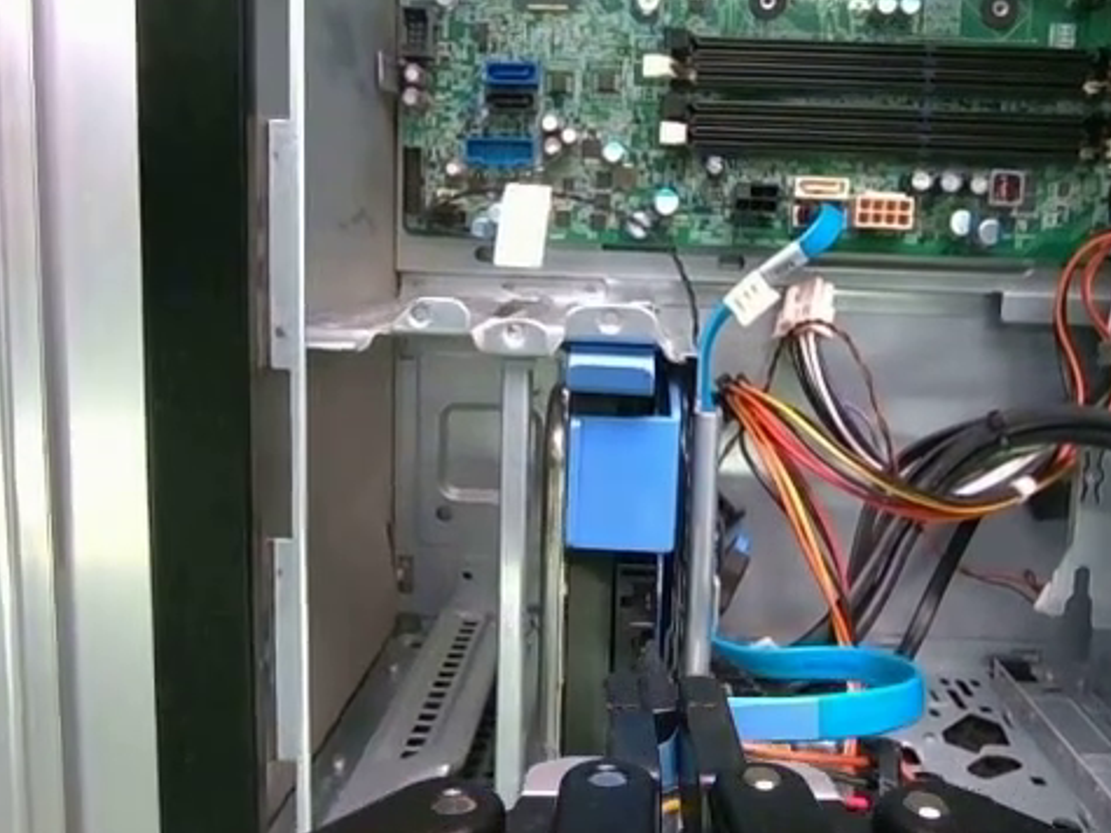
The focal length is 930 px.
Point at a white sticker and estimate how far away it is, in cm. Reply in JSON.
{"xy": [527, 202], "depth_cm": 25.6}
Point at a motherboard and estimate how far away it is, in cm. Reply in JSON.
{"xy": [705, 8], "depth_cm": 30.3}
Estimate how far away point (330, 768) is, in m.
0.23
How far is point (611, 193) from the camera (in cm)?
31.0
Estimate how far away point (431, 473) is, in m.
0.34
